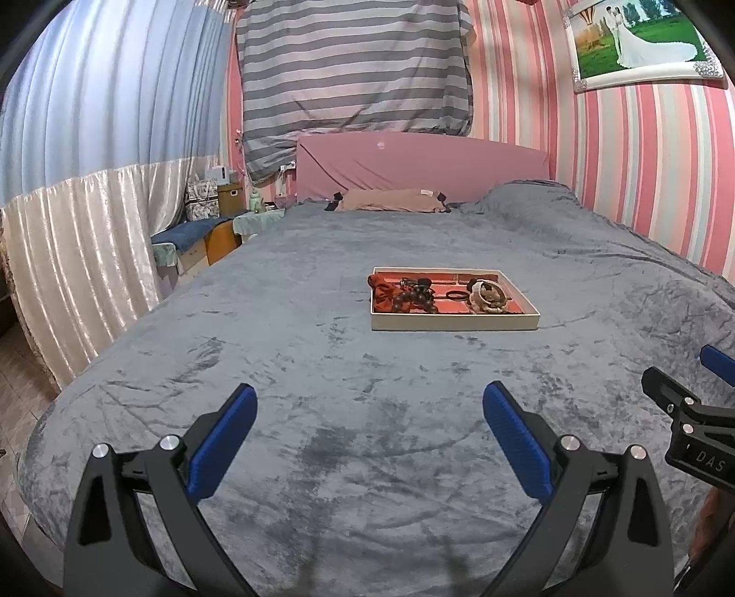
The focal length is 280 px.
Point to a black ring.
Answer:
(455,295)

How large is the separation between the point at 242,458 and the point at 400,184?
6.476 ft

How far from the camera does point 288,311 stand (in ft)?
1.833

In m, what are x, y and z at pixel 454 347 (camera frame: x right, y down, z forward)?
(0.141, 0.076, 0.448)

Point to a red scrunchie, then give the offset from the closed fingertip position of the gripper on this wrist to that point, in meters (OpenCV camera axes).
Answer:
[382,290], offset (0.027, -0.056, 0.419)

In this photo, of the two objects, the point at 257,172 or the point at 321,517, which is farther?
the point at 257,172

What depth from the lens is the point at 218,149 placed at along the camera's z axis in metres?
1.946

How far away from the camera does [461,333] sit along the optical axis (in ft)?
1.595

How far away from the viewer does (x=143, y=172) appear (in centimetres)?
122.0

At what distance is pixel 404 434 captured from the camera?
296mm

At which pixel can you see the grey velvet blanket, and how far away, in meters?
(321,413), 0.326 meters

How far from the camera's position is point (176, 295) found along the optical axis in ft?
2.058

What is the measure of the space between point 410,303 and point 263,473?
0.408m

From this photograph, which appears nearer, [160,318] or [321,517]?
[321,517]

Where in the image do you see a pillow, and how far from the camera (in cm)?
(391, 199), 174.5 cm

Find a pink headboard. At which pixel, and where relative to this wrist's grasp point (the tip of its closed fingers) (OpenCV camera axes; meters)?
[423,166], offset (0.395, -1.013, 1.726)

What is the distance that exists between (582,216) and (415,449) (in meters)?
1.600

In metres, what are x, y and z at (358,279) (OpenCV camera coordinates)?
(-0.026, -0.053, 0.703)

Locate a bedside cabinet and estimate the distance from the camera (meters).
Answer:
(201, 239), 1.714 meters

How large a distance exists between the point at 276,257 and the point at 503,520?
87.9 centimetres

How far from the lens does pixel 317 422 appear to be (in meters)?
0.314

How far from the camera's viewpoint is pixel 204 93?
1.501 metres

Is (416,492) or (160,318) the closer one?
(416,492)
